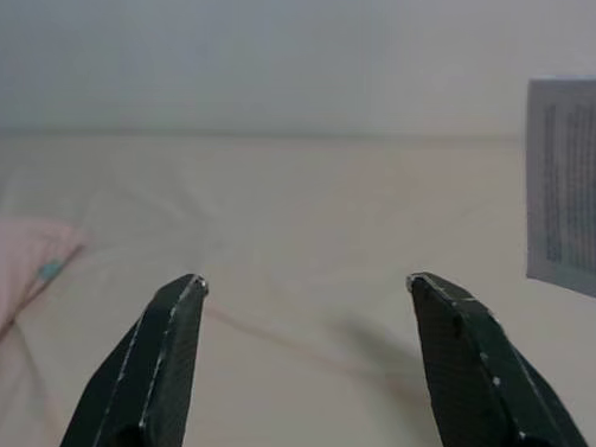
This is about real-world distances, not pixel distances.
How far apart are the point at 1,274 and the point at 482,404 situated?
61.7 cm

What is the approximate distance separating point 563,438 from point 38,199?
0.881m

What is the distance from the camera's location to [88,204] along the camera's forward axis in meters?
0.794

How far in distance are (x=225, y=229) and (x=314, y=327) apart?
0.786ft

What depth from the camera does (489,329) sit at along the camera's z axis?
84 mm

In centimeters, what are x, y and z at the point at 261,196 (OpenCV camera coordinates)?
(-6.3, -4.7, 81.8)

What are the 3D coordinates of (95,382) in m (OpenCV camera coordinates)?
(-0.032, 0.025, 0.075)

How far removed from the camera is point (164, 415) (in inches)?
2.93

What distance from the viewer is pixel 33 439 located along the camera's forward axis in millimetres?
469

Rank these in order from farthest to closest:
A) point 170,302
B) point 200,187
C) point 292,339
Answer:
1. point 200,187
2. point 292,339
3. point 170,302

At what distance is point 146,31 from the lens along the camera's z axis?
2.904ft

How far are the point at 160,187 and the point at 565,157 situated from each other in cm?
64.1

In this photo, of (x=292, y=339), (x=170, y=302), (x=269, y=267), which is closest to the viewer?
(x=170, y=302)

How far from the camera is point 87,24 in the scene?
87.2 centimetres

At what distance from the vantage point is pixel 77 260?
2.251 feet

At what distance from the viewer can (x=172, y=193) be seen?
2.687ft

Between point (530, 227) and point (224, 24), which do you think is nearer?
point (530, 227)

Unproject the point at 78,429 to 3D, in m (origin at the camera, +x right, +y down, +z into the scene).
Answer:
(-0.031, 0.029, 0.067)

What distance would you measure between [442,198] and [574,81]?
507 millimetres

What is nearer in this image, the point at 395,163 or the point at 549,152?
the point at 549,152

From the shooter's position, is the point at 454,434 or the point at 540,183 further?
the point at 540,183

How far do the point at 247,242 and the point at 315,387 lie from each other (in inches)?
10.54

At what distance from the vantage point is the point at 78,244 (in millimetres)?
697
